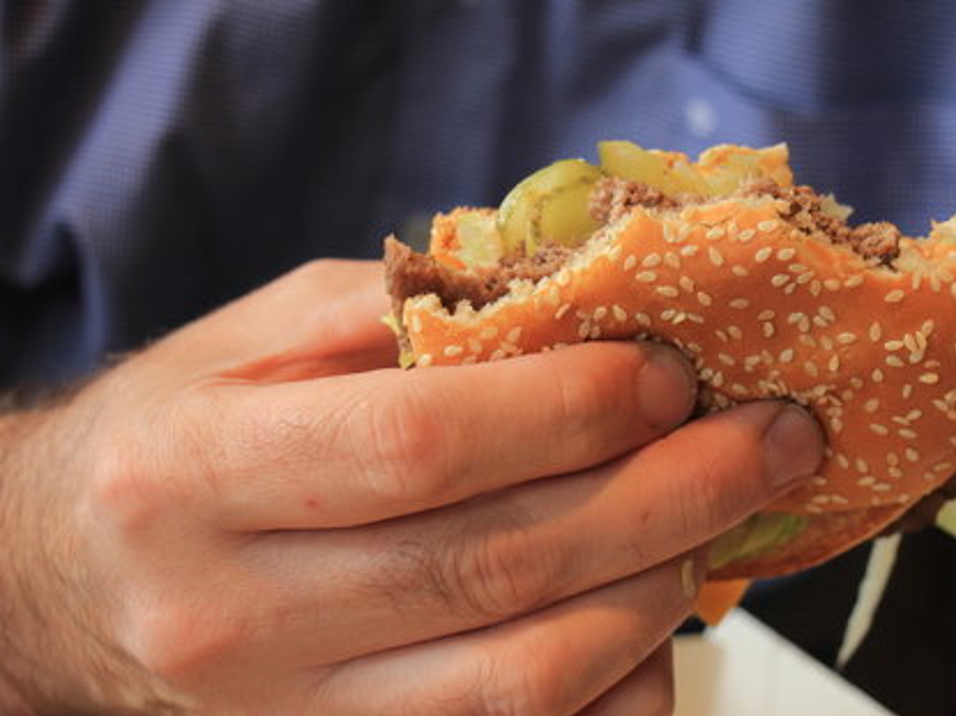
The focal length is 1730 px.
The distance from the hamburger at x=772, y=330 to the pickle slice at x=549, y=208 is 4.2 cm.
